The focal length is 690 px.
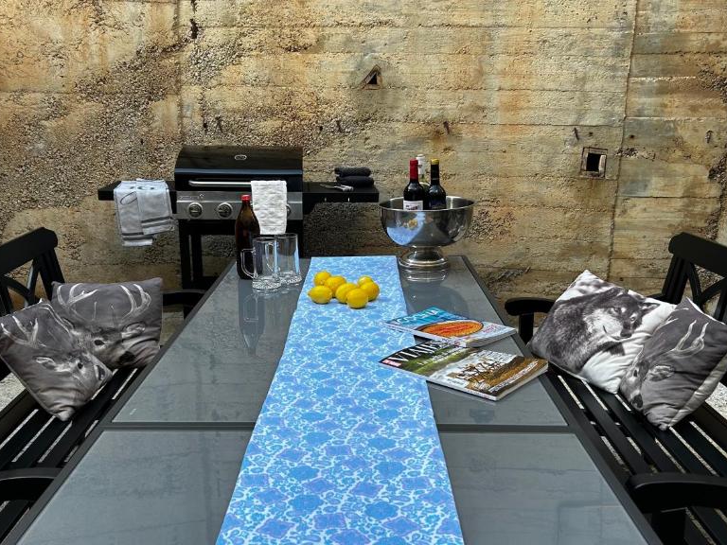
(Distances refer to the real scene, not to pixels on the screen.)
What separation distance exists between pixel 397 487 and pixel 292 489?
172 mm

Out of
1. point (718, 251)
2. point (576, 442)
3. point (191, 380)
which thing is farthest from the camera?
point (718, 251)

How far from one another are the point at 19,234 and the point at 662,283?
406 cm

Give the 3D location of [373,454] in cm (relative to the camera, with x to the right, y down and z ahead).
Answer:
(2, 33, 125)

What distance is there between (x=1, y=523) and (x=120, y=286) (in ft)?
3.37

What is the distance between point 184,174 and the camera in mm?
3574

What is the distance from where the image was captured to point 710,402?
340cm

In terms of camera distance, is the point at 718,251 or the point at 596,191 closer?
the point at 718,251

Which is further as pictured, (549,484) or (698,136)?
(698,136)

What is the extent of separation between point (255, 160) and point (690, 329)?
243cm

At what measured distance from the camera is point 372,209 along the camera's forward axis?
436 centimetres

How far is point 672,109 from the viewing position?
4214mm

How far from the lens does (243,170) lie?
3.56 m

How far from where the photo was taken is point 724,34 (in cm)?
412

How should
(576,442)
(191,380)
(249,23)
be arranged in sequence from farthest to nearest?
(249,23)
(191,380)
(576,442)

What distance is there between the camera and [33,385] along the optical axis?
192 centimetres

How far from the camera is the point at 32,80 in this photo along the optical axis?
4.00 metres

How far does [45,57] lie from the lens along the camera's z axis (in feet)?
13.1

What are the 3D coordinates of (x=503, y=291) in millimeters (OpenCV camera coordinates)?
(894, 125, 4492)

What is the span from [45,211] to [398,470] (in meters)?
3.69

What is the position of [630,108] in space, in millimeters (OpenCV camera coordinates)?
(1591, -980, 4213)

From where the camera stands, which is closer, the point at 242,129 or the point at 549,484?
the point at 549,484

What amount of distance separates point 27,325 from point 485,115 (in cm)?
302
